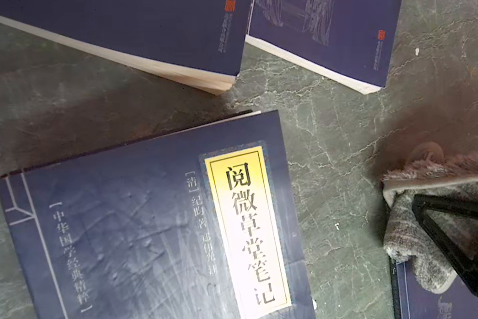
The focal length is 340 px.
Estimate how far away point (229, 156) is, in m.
0.174
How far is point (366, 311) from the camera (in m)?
0.282
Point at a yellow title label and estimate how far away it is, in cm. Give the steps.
Position in the image: (237, 170)
Edge pixels: (232, 152), (269, 313)
Span in pixels = √((269 − 232)² + (313 − 152)²) = 165 px
True span ≈ 9.0 cm
Depth = focal length × true span / span in pixels = 340 × 9.0 / 165 = 18.5 cm
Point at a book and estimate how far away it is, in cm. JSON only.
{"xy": [157, 243], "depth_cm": 16.6}
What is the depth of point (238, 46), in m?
0.189
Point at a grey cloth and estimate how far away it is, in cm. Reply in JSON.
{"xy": [460, 178], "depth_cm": 25.7}
